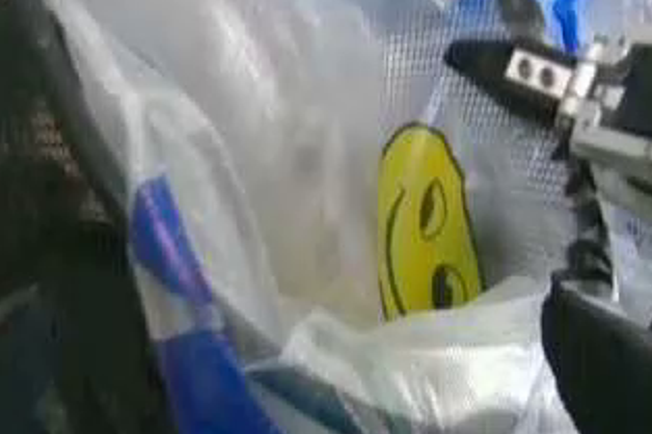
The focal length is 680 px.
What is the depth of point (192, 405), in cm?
16.6
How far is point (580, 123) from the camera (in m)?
0.26
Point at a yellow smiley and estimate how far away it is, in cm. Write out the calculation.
Position in the image: (426, 248)
Endpoints: (378, 226), (466, 210)
Span in pixels = √((466 − 378)² + (226 − 210)²) = 89 px
True span ≈ 4.1 cm
Depth = focal length × true span ÷ span in pixels = 680 × 4.1 ÷ 89 = 31.3 cm
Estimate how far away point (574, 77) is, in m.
0.27
